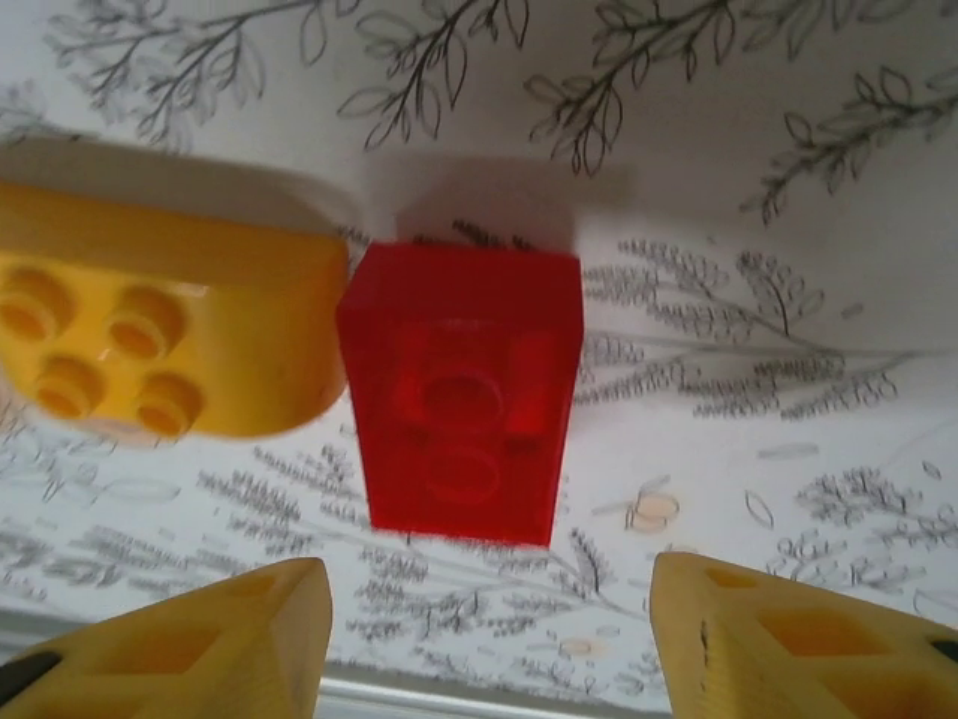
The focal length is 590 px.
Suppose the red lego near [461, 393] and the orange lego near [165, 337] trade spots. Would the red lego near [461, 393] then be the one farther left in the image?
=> Yes
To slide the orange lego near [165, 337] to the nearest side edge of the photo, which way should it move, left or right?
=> Left
